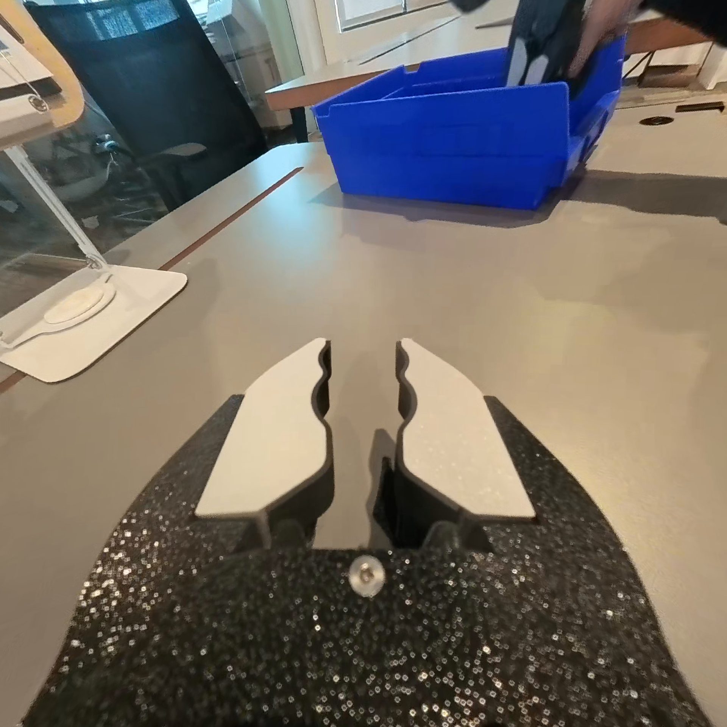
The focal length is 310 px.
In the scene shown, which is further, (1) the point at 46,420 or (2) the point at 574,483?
(1) the point at 46,420

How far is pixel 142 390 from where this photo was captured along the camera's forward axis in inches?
9.80

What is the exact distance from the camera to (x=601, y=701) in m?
0.038

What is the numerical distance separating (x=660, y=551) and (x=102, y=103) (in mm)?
1328

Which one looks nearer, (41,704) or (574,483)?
(41,704)

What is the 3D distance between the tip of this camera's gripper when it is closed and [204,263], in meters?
0.334

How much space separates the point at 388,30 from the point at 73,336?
420.5 centimetres

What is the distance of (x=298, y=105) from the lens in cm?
64.4

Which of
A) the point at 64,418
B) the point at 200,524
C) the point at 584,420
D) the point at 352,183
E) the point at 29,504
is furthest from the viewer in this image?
the point at 352,183

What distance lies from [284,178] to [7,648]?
61.9 centimetres

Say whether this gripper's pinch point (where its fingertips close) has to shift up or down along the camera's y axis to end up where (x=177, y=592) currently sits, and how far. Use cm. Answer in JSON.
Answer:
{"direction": "down", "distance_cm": 4.7}

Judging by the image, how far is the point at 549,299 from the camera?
23.0cm

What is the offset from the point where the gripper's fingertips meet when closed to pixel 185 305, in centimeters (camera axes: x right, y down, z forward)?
(-19.0, -5.3, 18.0)

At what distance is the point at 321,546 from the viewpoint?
150mm

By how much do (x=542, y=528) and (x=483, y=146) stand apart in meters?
0.346

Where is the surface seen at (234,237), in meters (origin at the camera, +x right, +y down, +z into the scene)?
(-0.177, -0.174, 0.420)

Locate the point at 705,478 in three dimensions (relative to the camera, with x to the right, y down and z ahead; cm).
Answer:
(15.5, 5.2, 13.8)

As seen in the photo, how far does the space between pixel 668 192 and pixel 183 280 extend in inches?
20.07

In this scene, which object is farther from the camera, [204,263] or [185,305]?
[204,263]

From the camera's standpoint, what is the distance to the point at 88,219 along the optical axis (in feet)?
8.033

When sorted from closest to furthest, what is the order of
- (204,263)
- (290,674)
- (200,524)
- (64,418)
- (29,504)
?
(290,674) → (200,524) → (29,504) → (64,418) → (204,263)

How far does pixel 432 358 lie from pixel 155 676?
99 mm

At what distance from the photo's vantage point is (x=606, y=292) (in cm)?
22.3

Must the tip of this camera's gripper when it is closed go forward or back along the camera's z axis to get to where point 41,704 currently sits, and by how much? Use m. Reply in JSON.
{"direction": "back", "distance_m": 0.104}

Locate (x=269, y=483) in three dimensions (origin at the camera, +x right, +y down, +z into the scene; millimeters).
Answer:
(-21, 27, 68)

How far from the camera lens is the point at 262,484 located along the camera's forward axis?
0.068 meters

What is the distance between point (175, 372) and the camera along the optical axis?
25.6 centimetres
